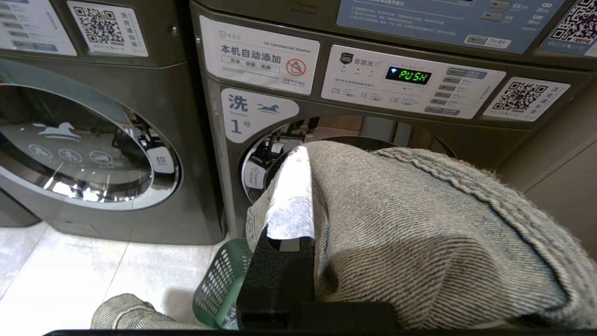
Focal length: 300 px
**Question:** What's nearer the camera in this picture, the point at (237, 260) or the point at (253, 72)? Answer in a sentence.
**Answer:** Between the point at (237, 260) and the point at (253, 72), the one closer to the camera is the point at (253, 72).

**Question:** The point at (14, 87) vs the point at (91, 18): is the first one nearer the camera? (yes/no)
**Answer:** No

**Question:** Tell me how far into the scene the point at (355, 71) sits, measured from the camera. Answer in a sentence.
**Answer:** The point at (355, 71) lies at roughly 489 mm from the camera.

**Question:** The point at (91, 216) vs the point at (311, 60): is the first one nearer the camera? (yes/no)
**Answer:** No

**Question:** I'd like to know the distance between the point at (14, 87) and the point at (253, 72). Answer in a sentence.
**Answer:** The point at (253, 72) lies at a distance from the point at (14, 87) of about 506 mm.

